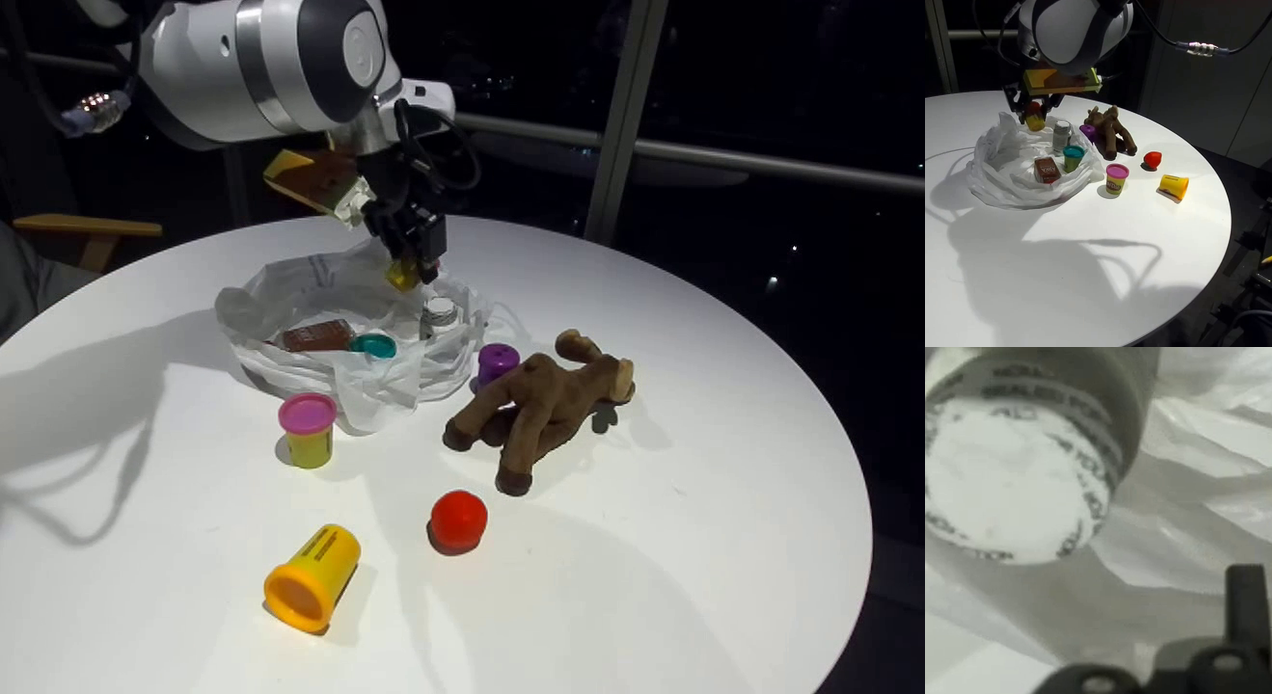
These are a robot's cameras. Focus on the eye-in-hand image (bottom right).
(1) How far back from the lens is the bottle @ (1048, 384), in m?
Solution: 0.16
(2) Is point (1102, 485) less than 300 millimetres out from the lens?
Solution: Yes
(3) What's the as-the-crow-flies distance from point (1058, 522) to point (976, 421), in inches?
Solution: 1
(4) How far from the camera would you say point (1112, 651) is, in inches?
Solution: 9
